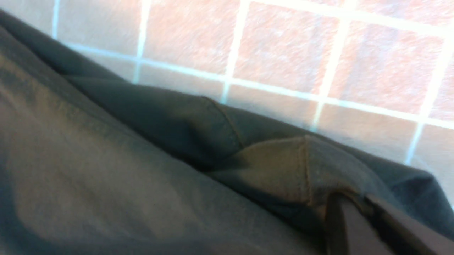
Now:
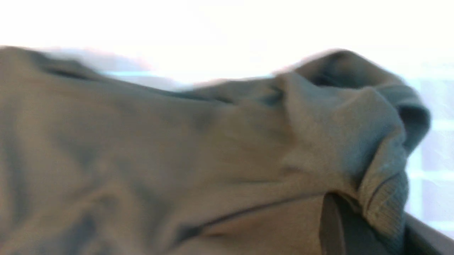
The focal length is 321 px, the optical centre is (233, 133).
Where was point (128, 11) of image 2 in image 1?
out of view
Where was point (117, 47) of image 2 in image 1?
out of view
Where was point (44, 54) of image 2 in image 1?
out of view
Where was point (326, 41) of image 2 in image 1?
out of view
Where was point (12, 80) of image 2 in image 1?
out of view
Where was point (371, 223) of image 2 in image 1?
on the gripper
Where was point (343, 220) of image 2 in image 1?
on the gripper
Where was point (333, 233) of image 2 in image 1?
on the gripper
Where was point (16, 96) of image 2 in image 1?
out of view
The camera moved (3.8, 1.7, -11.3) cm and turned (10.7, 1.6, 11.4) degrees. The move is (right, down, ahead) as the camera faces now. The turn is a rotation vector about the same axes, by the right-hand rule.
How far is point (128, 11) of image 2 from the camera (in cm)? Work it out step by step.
In image 1: out of view, so can't triangulate
Estimated depth ~ 26.6 cm
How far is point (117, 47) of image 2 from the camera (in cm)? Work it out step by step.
In image 1: out of view, so can't triangulate
Estimated depth ~ 26.9 cm
